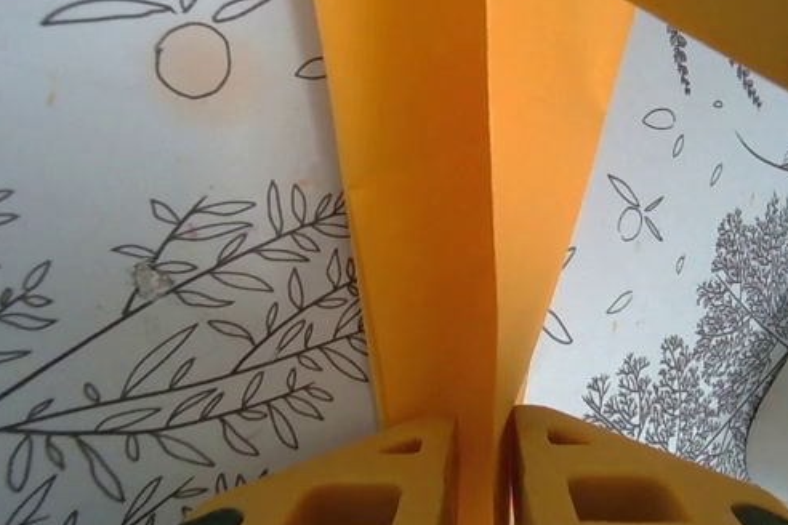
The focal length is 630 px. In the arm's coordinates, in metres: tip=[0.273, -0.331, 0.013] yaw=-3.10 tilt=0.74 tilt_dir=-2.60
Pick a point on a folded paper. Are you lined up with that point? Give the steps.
Folded paper: at (431, 141)
Where the gripper would land if lowered vertically: (484, 439)
Offset right in the image: about -0.007 m
Offset up in the image: about 0.044 m
Image right, in the arm's axes = (cos(yaw), sin(yaw)) = (cos(-3.10), sin(-3.10)) = (-0.999, -0.042)
Image up, in the arm's axes = (-sin(yaw), cos(yaw)) = (0.042, -0.999)
Move = offset right * image right + offset up * image up = -0.007 * (-0.999, -0.042) + 0.044 * (0.042, -0.999) = (0.009, -0.044) m
Target = tip + move = (0.273, -0.331) + (0.009, -0.044) = (0.282, -0.375) m
Length of the move = sqrt(0.009^2 + (-0.044)^2) = 0.045 m
Lined up (within 0.02 m)? 0.045 >= 0.02, so no
